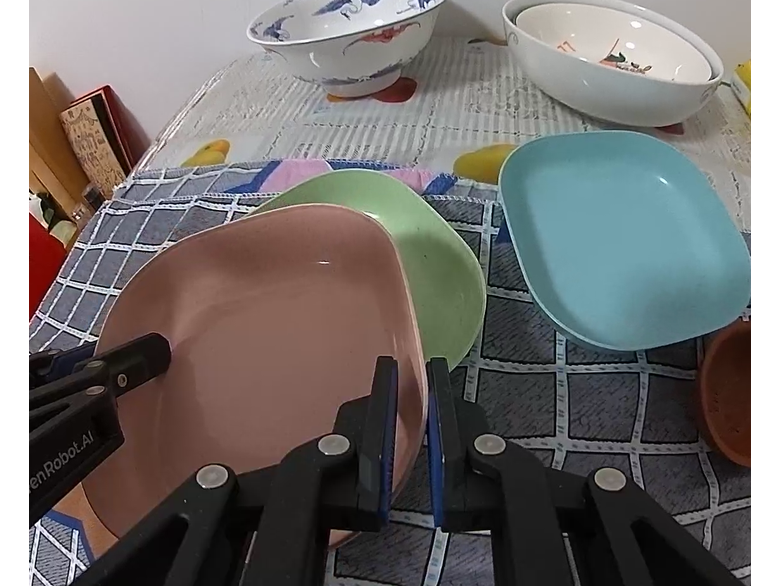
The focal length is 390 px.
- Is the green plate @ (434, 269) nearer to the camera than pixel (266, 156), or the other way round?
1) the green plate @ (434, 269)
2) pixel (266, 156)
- 1)
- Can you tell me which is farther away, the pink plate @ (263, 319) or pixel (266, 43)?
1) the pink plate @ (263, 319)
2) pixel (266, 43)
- 2)
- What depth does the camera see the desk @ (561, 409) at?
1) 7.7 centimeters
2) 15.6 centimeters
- 2)
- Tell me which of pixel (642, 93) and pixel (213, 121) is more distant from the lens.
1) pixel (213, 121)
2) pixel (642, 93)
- 1)
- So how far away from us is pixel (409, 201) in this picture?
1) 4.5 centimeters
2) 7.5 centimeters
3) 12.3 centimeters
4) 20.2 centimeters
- 4)
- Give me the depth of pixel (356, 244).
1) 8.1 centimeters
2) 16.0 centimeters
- 2)
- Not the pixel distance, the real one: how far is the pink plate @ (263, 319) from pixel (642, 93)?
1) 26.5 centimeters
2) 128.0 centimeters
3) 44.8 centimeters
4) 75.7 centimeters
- 1)
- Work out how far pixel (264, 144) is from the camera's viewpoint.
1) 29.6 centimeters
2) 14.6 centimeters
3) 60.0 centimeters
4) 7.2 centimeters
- 1)
